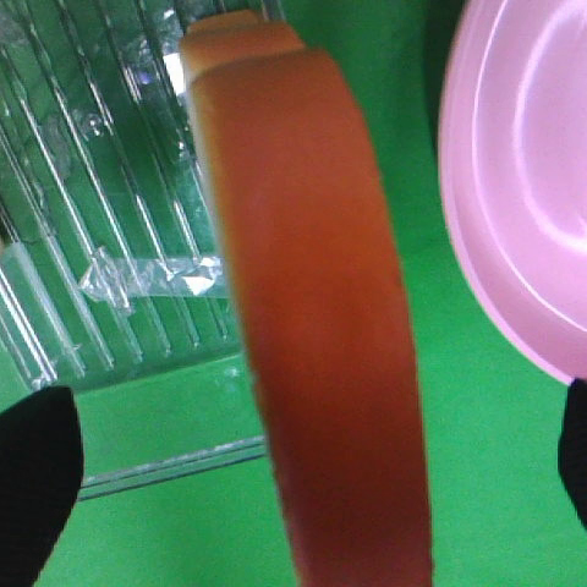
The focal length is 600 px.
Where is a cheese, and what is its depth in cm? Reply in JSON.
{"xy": [291, 176], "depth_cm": 7.3}
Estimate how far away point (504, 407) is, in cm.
24.3
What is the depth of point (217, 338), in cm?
22.2
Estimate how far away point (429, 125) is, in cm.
19.5
